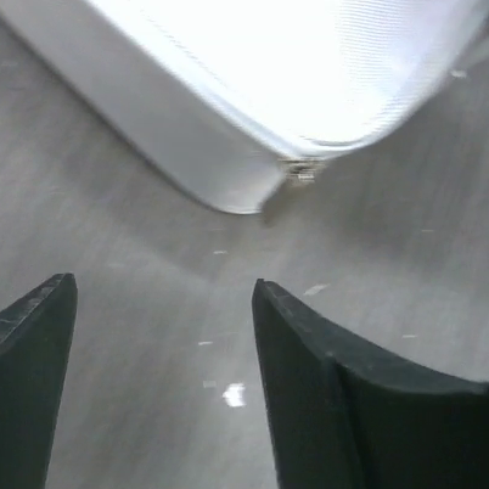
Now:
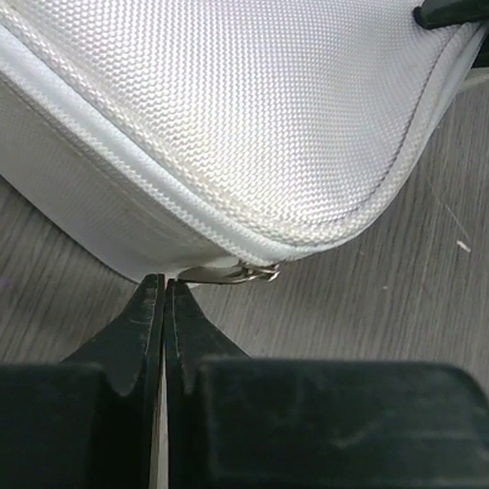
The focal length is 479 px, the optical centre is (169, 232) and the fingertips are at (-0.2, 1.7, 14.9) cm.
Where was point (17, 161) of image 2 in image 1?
[122, 102]
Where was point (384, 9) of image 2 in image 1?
out of view
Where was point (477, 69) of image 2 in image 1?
out of view
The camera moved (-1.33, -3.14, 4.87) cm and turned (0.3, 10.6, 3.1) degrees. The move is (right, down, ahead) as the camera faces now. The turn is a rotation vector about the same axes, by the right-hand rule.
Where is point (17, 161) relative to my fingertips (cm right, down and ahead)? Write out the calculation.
In image 1: (122, 102)
Lens distortion: small
With the camera's turn undone = (122, 102) rotated by (-0.3, -10.6, -3.1) degrees = (23, 105)
Disparity in y = 105 - 161 = -56 px
Pixels from centre = 105 - 232 = -127 px
Depth = (focal length * move down - pixels from centre * move ahead) / disparity = (479 * (-3.14) - (-127) * 4.87) / (-56) = (-1504.06 - (-618.49)) / (-56) = -885.57 / (-56) = 15.8 cm
Right of the camera = (x - centre x) * depth / focal length = (17 - 169) * 15.8 / 479 = -5.0 cm
Down from the camera = (y - centre y) * depth / focal length = (161 - 232) * 15.8 / 479 = -2.3 cm
Offset = (right, down, depth) - fingertips = (-5.0, -2.3, 15.8) - (-0.2, 1.7, 14.9) = (-4.8, -4.0, 0.9) cm
Is that point where the fingertips would close? no
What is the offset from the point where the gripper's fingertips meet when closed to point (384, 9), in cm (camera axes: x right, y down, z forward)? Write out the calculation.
In image 1: out of view, so can't triangulate
Depth by eye ≈ 14.9 cm
Right of the camera = (x - centre x) * depth / focal length = (384 - 169) * 14.9 / 479 = 6.7 cm
Down from the camera = (y - centre y) * depth / focal length = (9 - 232) * 14.9 / 479 = -6.9 cm
Offset = (right, down, depth) - fingertips = (6.7, -6.9, 14.9) - (-0.2, 1.7, 14.9) = (6.9, -8.6, 0.0) cm
Is that point where the fingertips would close? no
